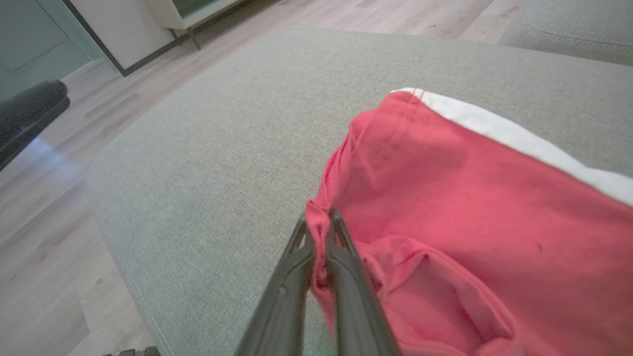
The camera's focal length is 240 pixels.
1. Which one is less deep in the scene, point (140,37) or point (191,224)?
Comparing how far point (140,37) and point (191,224) are from the camera, the nearer is point (191,224).
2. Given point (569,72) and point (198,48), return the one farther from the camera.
Seen from the camera, of point (569,72) and point (198,48) the further one is point (198,48).
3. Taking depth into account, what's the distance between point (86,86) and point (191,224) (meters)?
The distance of point (86,86) from point (191,224) is about 2.546 m.
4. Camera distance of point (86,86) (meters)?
Point (86,86) appears at a camera distance of 1.867 m.
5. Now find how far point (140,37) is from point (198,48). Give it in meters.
As the crow flies, point (198,48) to point (140,37) is 0.450 m.
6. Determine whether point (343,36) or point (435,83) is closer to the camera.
In the comparison between point (343,36) and point (435,83), the closer to the camera is point (435,83).
